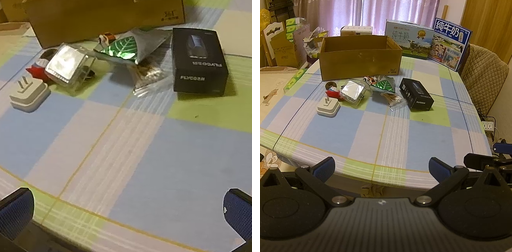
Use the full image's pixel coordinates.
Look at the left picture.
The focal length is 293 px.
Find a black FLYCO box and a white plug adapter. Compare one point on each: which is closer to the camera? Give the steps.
Black FLYCO box: at (197, 63), depth ≈ 40.2 cm
White plug adapter: at (30, 95), depth ≈ 48.0 cm
Compare the depths: 40.2 < 48.0
Answer: black FLYCO box
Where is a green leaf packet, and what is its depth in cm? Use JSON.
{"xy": [129, 46], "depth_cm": 46.0}
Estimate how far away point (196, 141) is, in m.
0.373
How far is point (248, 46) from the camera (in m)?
0.488
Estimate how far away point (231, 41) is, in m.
0.510
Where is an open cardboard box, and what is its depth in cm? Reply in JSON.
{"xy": [107, 2], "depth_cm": 54.9}
